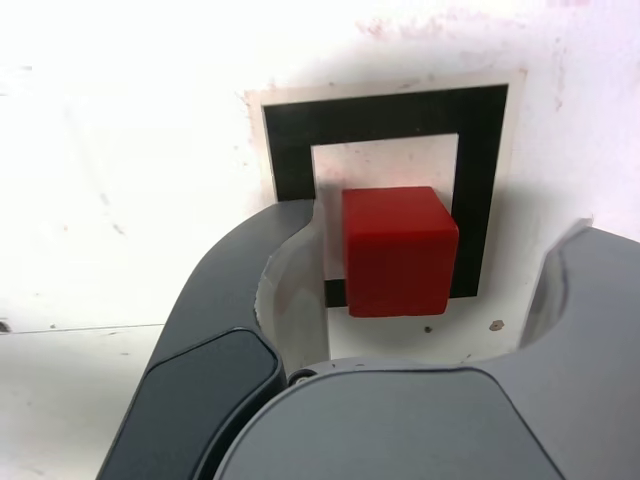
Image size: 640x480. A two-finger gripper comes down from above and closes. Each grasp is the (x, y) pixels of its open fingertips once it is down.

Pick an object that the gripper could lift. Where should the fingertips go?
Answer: [[311, 240], [464, 234]]

